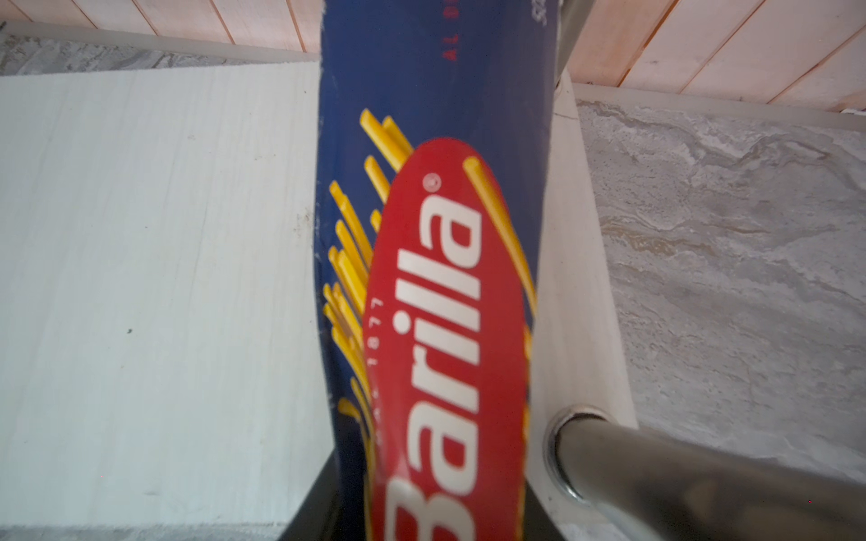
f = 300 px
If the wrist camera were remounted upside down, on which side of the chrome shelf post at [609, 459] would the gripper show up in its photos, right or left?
right
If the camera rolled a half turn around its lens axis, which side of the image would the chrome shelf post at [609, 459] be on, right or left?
left
